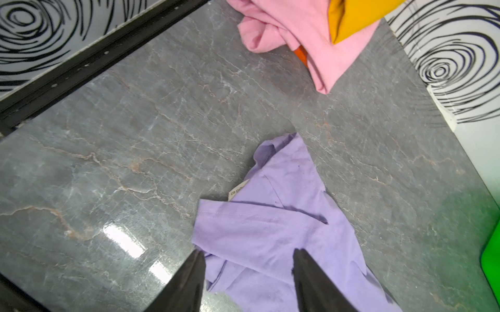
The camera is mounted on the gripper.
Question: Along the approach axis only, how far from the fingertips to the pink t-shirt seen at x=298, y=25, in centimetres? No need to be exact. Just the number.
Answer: 22

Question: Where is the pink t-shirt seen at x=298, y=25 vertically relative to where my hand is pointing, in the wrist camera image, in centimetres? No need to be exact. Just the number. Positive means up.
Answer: 13

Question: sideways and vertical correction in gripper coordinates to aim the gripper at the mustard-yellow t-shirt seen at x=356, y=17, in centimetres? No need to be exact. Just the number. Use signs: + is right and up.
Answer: 14, 14

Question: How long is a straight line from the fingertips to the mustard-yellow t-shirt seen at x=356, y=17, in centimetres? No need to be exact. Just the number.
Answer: 30

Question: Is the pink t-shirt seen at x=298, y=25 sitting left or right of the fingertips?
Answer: right

